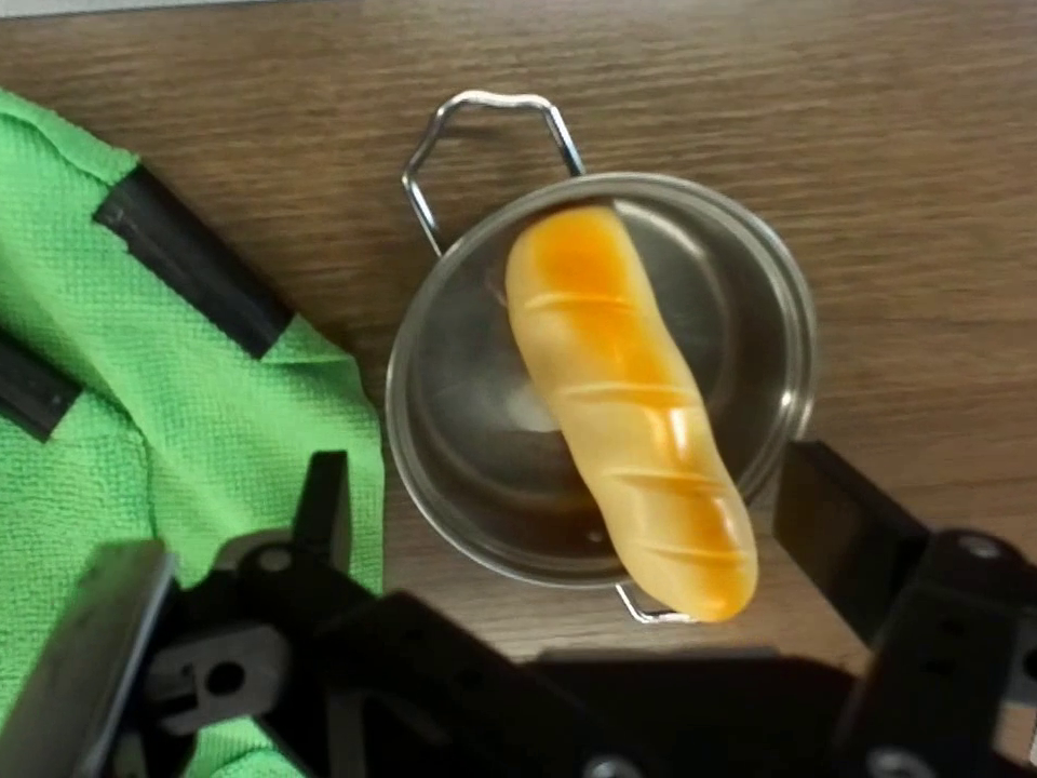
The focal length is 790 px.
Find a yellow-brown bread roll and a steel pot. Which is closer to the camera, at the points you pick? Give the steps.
Yellow-brown bread roll: at (634, 421), depth ≈ 17.1 cm
Steel pot: at (489, 431), depth ≈ 21.0 cm
Comparison: 17.1 < 21.0
Closer: yellow-brown bread roll
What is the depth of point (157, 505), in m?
0.212
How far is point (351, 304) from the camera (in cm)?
20.1
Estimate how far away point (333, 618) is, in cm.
9.5
